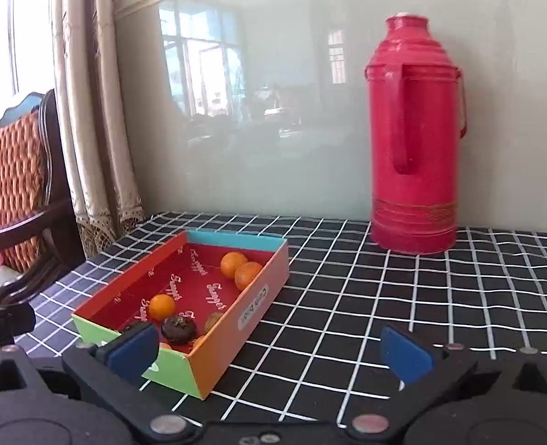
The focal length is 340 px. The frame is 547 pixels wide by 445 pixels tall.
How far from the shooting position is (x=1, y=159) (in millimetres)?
876

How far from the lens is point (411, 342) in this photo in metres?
0.10

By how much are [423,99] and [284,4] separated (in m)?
0.35

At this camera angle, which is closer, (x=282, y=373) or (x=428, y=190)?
(x=282, y=373)

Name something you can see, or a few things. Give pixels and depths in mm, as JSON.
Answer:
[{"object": "shallow cardboard box", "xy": [253, 300], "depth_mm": 353}]

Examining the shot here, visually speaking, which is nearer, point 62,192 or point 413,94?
point 413,94

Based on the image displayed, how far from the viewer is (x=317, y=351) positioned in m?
0.32

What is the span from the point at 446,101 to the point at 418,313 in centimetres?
28.3

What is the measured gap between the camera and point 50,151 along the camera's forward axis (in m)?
0.76

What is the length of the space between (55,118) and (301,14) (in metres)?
0.66

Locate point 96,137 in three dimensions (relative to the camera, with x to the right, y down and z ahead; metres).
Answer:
(-0.408, -0.203, 0.707)

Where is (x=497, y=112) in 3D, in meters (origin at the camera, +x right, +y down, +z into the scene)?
(0.386, -0.197, 0.482)

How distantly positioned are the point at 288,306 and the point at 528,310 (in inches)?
11.77

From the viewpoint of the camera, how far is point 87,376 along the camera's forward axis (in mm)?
65

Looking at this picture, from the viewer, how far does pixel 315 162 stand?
0.65m

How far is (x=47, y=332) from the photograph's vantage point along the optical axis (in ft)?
1.20

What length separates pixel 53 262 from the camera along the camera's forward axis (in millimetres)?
792

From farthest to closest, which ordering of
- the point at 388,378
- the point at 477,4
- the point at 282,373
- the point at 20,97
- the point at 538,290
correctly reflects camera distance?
the point at 20,97
the point at 477,4
the point at 538,290
the point at 282,373
the point at 388,378
